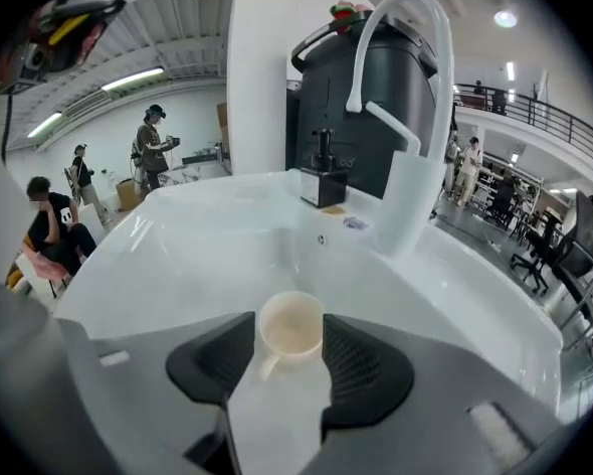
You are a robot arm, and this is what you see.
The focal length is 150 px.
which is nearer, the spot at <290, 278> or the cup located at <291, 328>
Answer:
cup located at <291, 328>
